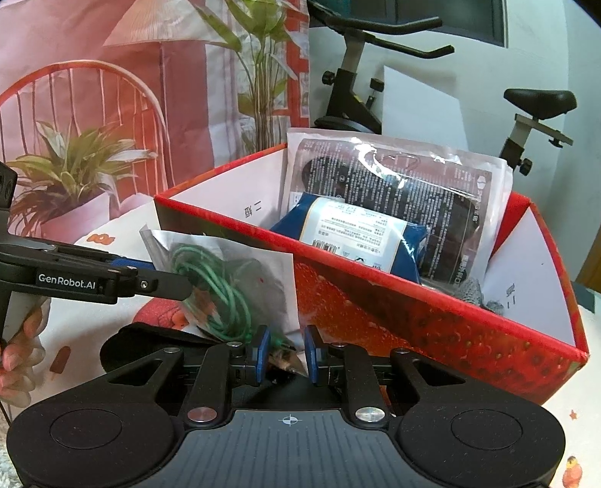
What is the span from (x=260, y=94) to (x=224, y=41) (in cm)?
17.8

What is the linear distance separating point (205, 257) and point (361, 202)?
0.644 feet

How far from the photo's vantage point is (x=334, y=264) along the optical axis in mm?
135

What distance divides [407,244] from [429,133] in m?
0.738

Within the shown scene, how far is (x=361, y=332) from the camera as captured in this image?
146 mm

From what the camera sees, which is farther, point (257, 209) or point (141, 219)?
point (141, 219)

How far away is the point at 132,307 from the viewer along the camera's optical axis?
0.893 feet

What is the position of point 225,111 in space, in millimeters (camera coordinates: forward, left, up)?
(589, 168, 307)

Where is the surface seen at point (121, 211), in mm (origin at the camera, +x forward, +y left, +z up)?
(456, 333, 66)

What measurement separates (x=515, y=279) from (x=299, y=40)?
2.663 ft

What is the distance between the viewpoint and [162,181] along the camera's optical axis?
520mm

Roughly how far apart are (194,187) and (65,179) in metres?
0.309

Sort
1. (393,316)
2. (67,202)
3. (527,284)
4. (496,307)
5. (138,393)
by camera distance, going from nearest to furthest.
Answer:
(138,393), (393,316), (527,284), (496,307), (67,202)

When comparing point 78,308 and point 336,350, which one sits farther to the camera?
point 78,308

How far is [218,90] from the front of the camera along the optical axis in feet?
1.800

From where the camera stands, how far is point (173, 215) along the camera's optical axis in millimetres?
195

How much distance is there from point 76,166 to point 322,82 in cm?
82.4

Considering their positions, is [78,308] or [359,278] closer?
[359,278]

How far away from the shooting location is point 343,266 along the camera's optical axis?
134mm

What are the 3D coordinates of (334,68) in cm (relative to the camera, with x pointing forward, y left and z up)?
(87.0, -12.7, 62.3)

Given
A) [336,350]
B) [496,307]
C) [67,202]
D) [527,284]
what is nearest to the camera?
[336,350]

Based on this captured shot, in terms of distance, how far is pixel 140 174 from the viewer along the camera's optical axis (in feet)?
1.539

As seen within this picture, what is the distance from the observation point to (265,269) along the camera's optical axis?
0.452ft
